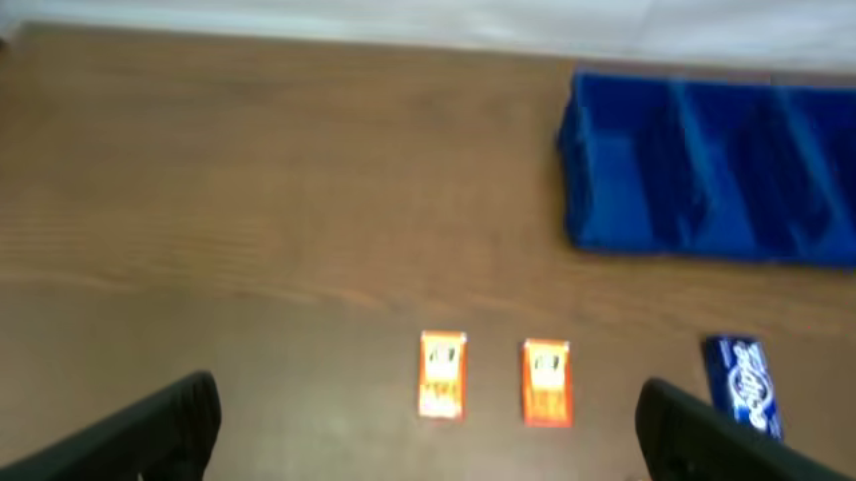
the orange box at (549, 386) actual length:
0.07 m
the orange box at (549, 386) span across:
0.04 m
